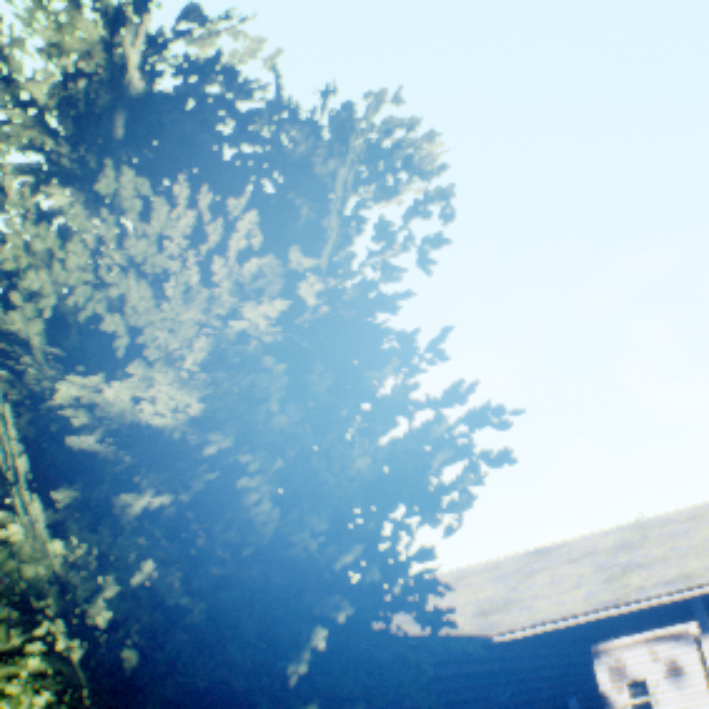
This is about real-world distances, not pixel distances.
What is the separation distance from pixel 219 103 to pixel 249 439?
6.93ft

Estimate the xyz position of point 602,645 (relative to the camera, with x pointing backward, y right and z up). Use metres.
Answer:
(-30.86, 9.93, -11.53)

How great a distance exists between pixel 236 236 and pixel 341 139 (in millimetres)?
1177

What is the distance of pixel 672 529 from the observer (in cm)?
1671

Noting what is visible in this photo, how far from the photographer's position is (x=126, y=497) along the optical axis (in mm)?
3719

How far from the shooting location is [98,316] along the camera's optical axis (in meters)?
4.82

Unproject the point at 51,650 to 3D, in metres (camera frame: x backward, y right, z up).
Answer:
(-3.15, -1.02, -1.04)

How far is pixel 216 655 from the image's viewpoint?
3.81m

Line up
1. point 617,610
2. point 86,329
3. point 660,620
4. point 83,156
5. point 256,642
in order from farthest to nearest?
point 660,620 > point 617,610 > point 83,156 > point 86,329 > point 256,642

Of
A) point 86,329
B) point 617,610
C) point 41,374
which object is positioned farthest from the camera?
point 617,610

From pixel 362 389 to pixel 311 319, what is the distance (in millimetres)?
523

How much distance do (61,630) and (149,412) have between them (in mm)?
958

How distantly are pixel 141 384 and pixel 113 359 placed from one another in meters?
1.21

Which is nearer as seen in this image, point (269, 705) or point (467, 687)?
point (269, 705)

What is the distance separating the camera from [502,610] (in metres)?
15.6

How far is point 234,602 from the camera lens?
12.0ft

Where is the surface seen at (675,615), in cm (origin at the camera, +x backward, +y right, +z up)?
(-1845, 778, -632)

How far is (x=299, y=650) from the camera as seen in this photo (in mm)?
3569

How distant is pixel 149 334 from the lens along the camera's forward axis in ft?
12.3

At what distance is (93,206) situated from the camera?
16.2 ft

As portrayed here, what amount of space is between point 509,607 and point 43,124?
12959mm

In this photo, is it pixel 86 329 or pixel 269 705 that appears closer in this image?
pixel 269 705

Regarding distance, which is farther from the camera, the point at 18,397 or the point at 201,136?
the point at 201,136
